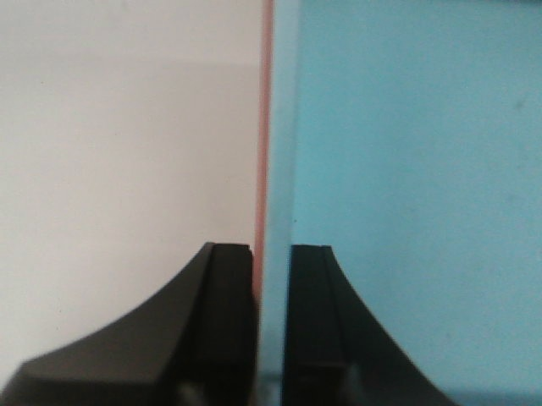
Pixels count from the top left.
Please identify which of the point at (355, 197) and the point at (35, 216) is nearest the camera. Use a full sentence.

Between the point at (35, 216) and the point at (355, 197), the nearer to the camera turns out to be the point at (355, 197).

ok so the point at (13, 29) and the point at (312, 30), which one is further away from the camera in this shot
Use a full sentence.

Comparing the point at (13, 29) with the point at (312, 30), the object at greater depth is the point at (13, 29).

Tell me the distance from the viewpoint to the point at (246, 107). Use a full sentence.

From the viewpoint of this photo, the point at (246, 107) is 24.8 centimetres away.

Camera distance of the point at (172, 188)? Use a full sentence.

The scene depth at the point at (172, 188) is 24.8 centimetres.

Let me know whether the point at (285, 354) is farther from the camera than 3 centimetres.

yes

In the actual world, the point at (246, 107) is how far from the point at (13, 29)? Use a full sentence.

The distance of the point at (246, 107) from the point at (13, 29) is about 14.1 centimetres.

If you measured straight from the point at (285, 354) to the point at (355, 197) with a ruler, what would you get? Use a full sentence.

Measured point to point, the point at (285, 354) and the point at (355, 197) are 14.3 centimetres apart.

